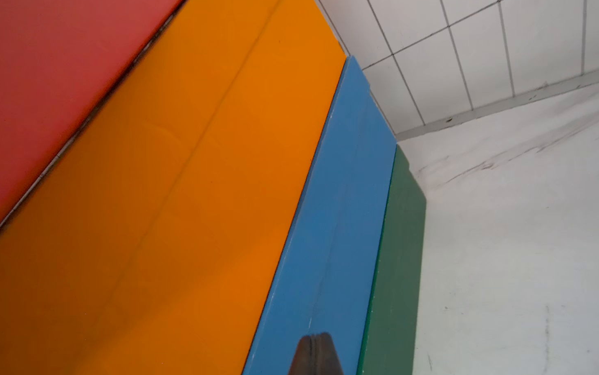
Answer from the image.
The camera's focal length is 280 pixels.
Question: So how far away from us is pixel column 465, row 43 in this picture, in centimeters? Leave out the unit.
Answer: 37.4

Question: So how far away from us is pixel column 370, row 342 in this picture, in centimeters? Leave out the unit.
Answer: 23.8

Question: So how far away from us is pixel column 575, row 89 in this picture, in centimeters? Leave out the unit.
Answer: 35.3

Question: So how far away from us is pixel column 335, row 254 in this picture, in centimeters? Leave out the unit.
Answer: 21.8

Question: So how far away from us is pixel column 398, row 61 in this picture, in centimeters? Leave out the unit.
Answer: 42.1

